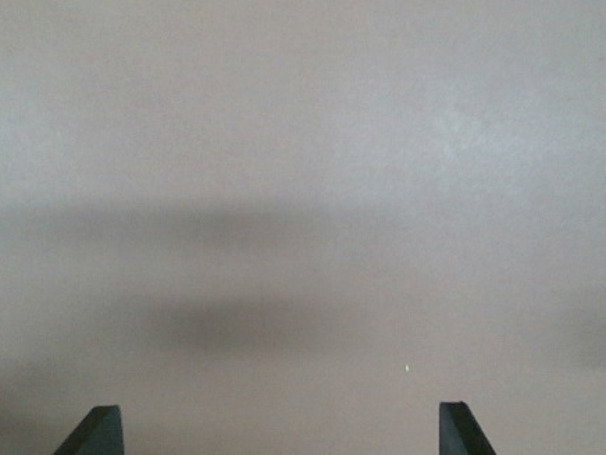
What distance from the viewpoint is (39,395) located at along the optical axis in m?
0.43

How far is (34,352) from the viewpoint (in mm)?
430

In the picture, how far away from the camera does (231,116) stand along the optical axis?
0.40 meters

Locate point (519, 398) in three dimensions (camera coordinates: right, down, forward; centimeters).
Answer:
(16.2, 12.8, 40.1)

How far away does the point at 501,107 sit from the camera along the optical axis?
1.261ft

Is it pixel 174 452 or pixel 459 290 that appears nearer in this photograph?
pixel 459 290

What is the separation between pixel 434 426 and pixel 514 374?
0.236 ft

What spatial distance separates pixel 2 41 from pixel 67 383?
0.885ft

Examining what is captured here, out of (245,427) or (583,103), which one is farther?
(245,427)

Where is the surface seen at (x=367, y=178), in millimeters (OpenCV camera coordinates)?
(48, -36, 397)

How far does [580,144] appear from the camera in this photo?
0.38 meters

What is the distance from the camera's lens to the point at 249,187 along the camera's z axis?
40.5cm

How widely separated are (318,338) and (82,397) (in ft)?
0.63

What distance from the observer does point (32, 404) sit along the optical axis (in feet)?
1.42

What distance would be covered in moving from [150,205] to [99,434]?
0.958ft

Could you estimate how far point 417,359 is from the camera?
0.41 meters

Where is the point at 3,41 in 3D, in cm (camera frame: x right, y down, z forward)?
(-22.9, -14.3, 41.1)

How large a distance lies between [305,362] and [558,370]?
189 millimetres

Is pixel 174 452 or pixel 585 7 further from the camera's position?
pixel 174 452

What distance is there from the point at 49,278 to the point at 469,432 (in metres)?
0.38

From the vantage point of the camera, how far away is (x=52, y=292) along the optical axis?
1.393 ft
